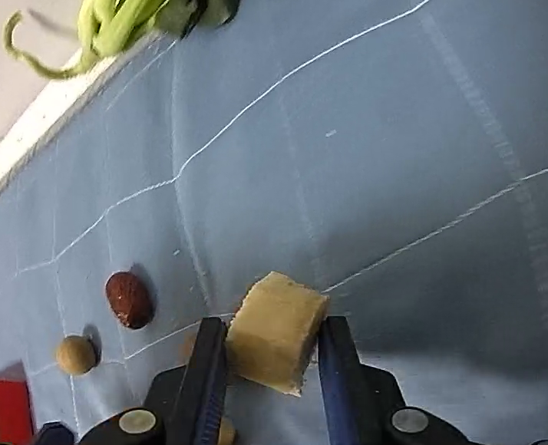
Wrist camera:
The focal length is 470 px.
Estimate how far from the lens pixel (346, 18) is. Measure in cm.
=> 15.2
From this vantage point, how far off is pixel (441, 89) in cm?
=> 12.6
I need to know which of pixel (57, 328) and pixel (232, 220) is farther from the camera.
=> pixel (57, 328)
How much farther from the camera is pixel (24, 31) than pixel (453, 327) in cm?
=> 16.5
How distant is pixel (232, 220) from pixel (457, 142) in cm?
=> 9.2
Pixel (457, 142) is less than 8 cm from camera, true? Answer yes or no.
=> No.
